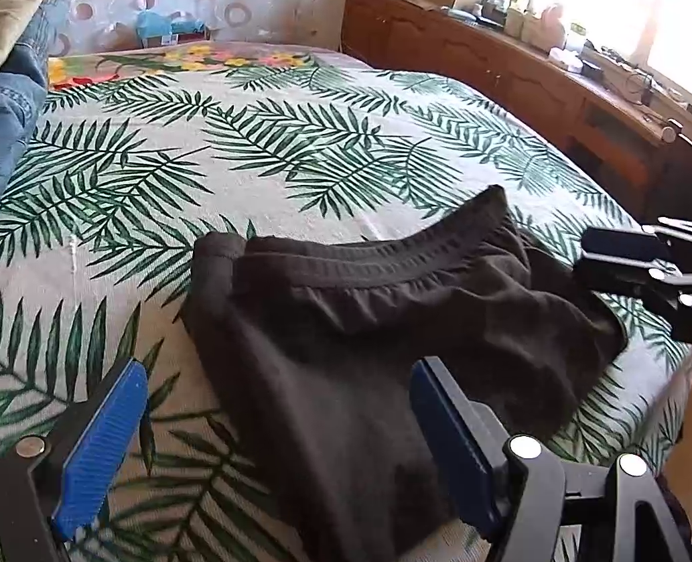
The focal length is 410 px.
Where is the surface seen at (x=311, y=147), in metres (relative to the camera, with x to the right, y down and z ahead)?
(-0.023, -0.095, 0.286)

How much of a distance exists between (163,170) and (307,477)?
0.200 m

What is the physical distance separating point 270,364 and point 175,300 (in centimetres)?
6.0

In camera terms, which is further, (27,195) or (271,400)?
(27,195)

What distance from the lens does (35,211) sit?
18.6 cm

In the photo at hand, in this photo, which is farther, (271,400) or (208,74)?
(208,74)

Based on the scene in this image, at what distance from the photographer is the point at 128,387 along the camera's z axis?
94 millimetres

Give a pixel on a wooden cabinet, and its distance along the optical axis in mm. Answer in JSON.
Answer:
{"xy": [522, 78], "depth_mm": 1227}

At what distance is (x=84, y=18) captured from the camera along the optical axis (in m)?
1.259

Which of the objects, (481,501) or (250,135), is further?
(250,135)

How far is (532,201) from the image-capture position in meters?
0.310

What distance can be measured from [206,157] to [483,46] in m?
1.447

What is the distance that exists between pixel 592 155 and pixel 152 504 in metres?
1.393

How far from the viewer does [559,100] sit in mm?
1141

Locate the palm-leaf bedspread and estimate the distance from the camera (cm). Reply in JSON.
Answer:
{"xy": [167, 158], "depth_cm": 24.3}

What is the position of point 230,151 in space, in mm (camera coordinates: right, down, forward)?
(-77, -87, 263)

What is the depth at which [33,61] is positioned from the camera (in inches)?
7.11

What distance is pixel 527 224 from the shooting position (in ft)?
0.929

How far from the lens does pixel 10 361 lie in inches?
4.98
